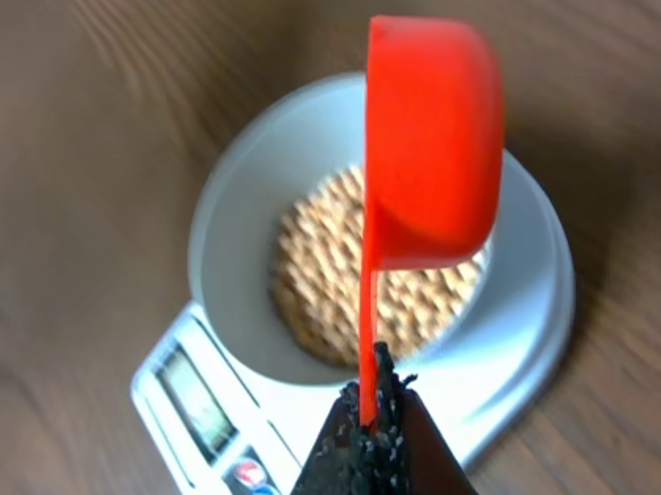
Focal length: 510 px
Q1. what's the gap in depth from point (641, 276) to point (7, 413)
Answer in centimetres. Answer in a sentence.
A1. Relative to the camera, point (7, 413) is deeper than point (641, 276) by 14.5 cm.

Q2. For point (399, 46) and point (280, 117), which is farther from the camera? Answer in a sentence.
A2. Between point (399, 46) and point (280, 117), the more distant from the lens is point (280, 117).

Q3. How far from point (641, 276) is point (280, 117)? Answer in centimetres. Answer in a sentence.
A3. The estimated distance from point (641, 276) to point (280, 117) is 16.5 cm.

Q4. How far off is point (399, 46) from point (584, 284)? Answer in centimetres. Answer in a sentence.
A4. The Euclidean distance from point (584, 284) to point (399, 46) measures 15.5 cm.

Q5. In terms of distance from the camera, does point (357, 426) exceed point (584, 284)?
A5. No

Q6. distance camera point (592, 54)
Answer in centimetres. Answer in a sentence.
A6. In this image, the depth of point (592, 54) is roughly 25.1 cm.

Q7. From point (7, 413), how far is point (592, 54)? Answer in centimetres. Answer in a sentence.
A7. The distance separating point (7, 413) and point (592, 54) is roughly 41.7 cm.

